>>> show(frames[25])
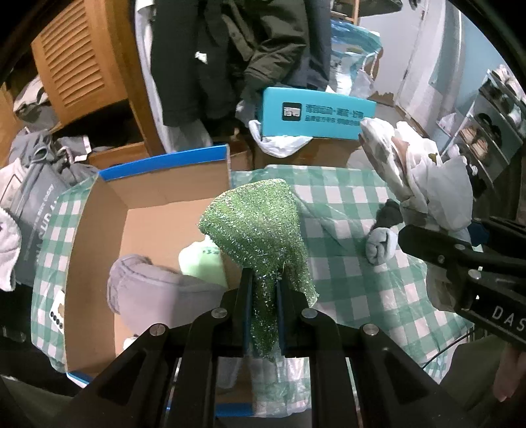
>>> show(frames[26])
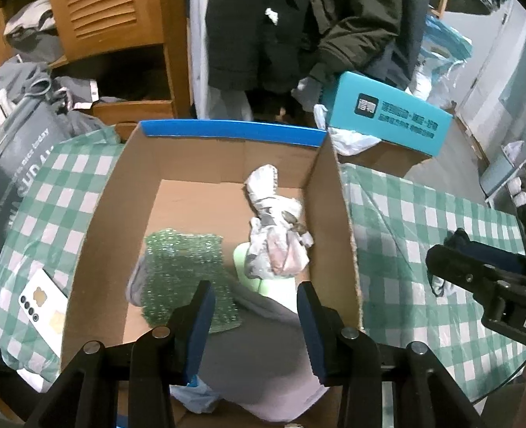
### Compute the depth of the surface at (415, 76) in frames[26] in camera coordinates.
Around 44.2 cm.

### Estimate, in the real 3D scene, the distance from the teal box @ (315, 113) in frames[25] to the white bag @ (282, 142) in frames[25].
Around 12.2 cm.

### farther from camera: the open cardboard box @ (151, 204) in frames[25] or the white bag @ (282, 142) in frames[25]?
The white bag.

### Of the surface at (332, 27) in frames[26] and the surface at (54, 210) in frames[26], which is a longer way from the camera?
The surface at (332, 27) in frames[26].

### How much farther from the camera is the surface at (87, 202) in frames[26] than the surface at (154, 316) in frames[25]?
13.2 cm.

